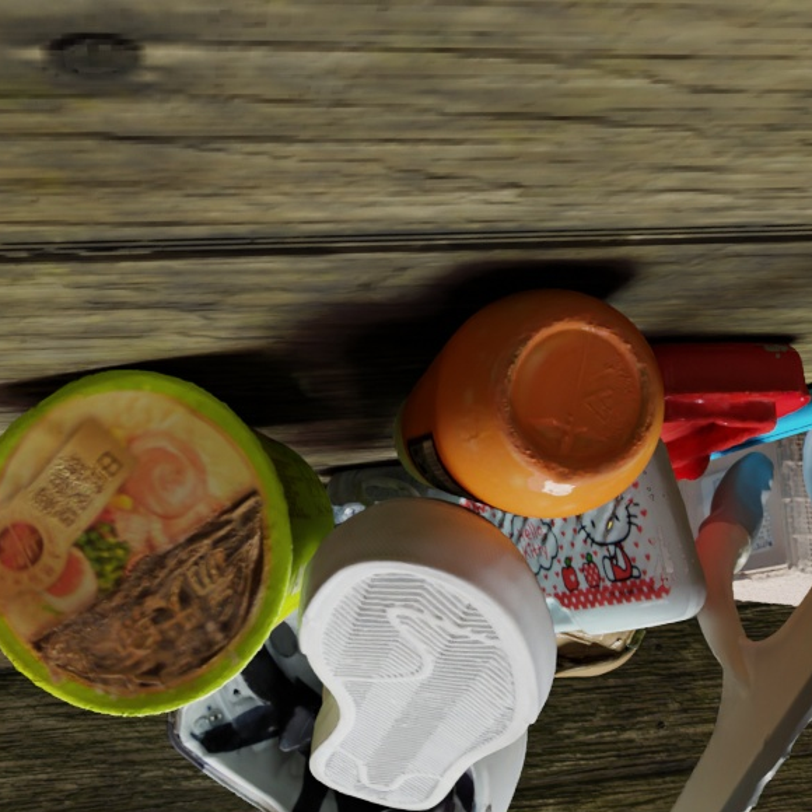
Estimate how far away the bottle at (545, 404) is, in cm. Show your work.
Edges: (396, 423), (663, 423)
Real size parallel to the image plane ≈ 8.7 cm
Size in pixels = 663 − 396 = 267 px
Focal length ≈ 1280 px
Depth = focal length × real size / size in pixels = 1280 × 8.7 / 267 = 41.7 cm
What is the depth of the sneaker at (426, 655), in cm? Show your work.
Edges: (426, 498), (426, 808)
Real size parallel to the image plane ≈ 11.7 cm
Size in pixels = 808 − 498 = 310 px
Depth = focal length × real size / size in pixels = 1280 × 11.7 / 310 = 48.3 cm
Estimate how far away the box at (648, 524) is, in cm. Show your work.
Edges: (541, 585), (802, 375)
Real size parallel to the image plane ≈ 13.9 cm
Size in pixels = √((802 − 541)² + (585 − 375)²) = 335 px
Depth = focal length × real size / size in pixels = 1280 × 13.9 / 335 = 53.1 cm
